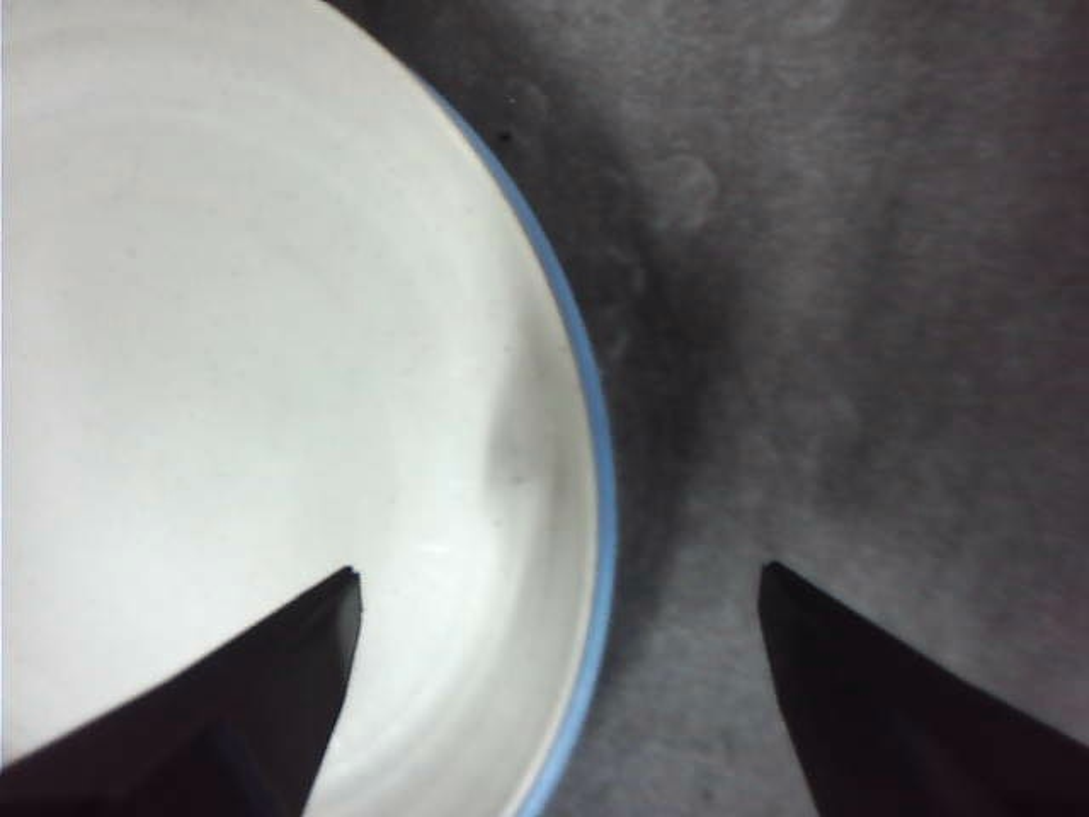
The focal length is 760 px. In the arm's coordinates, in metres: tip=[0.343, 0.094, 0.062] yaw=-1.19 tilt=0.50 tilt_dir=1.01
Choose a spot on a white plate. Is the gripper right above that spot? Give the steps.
White plate: at (239, 373)
Spot straight below the gripper: (583, 577)
Error right in the image: about -0.083 m
Error up in the image: about 0.037 m
Image right, in the arm's axes = (cos(yaw), sin(yaw)) = (cos(-1.19), sin(-1.19)) = (0.372, -0.928)
Image up, in the arm's axes = (-sin(yaw), cos(yaw)) = (0.928, 0.372)
Move = error right * image right + error up * image up = -0.083 * (0.372, -0.928) + 0.037 * (0.928, 0.372) = (0.003, 0.091) m
Target = tip + move = (0.343, 0.094) + (0.003, 0.091) = (0.346, 0.185) m
Length of the move = sqrt(0.003^2 + 0.091^2) = 0.091 m
Lined up (within 0.02 m)? 0.091 >= 0.02, so no
